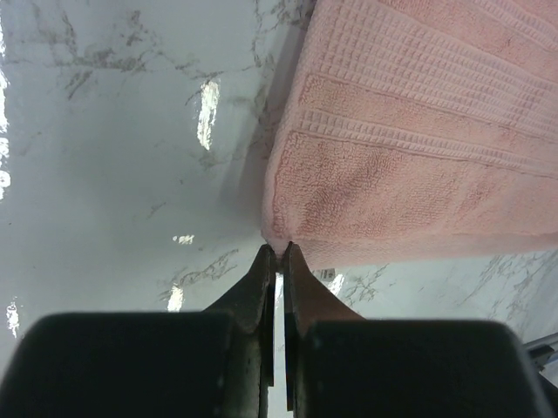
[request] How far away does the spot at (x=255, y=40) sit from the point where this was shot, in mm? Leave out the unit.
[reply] 120
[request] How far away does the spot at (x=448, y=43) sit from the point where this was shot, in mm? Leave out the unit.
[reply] 150
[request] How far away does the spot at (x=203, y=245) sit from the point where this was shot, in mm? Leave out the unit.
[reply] 149
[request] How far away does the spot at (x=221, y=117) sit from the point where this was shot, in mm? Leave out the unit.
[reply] 127
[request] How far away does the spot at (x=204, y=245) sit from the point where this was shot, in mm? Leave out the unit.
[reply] 150
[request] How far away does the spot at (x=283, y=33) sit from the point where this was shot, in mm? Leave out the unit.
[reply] 123
